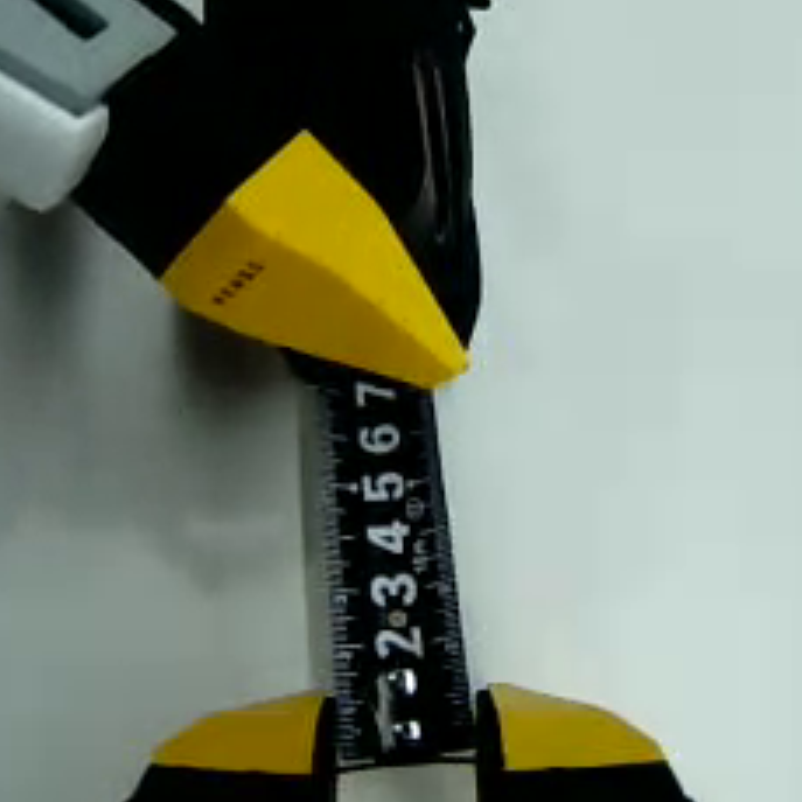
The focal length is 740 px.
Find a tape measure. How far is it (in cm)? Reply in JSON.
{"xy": [383, 513], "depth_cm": 13.0}
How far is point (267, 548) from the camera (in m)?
0.15
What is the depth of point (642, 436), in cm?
15.6
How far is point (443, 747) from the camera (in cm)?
11.0
